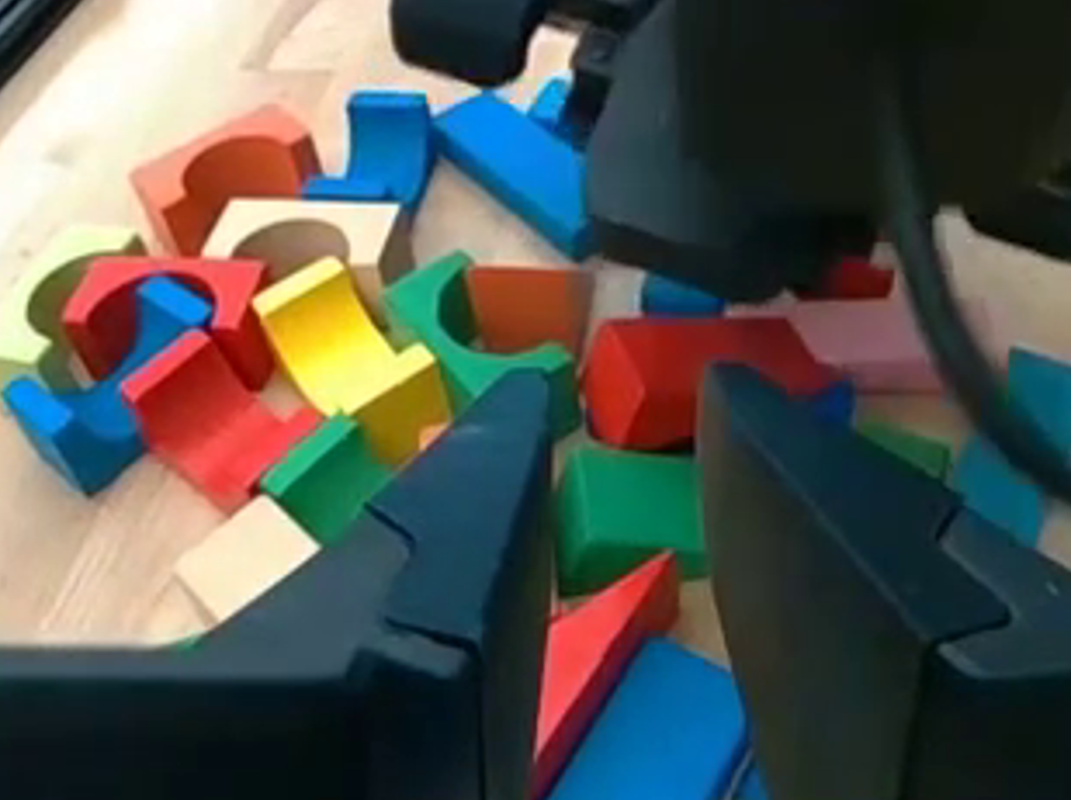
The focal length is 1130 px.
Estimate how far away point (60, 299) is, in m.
0.360
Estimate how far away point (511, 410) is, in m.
0.094
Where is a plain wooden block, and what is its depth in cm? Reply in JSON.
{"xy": [258, 541], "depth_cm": 27.7}
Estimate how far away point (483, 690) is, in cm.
6.5
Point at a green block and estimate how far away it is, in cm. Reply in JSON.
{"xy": [327, 472], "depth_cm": 29.7}
